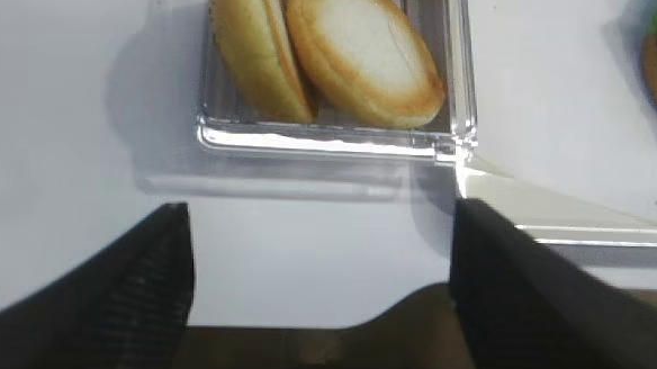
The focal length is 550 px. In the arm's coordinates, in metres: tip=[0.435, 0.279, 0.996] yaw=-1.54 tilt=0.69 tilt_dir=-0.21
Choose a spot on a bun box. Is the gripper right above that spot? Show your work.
Bun box: pixel (338, 122)
Where the gripper would land: (254, 284)
Error right in the image ≈ 0.034 m
Error up in the image ≈ 0.072 m
Image right, in the arm's axes = (cos(yaw), sin(yaw)) = (cos(-1.54), sin(-1.54)) = (0.031, -1.000)
Image up, in the arm's axes = (-sin(yaw), cos(yaw)) = (1.000, 0.031)
Move = error right × image right + error up × image up = 0.034 × (0.031, -1.000) + 0.072 × (1.000, 0.031) = (0.073, -0.032) m
New position = tip + move = (0.435, 0.279) + (0.073, -0.032) = (0.508, 0.247) m
Distance to move = √(0.073² + (-0.032)²) = 0.080 m
Lined up (within 0.02 m)? 0.080 ≥ 0.02, so no
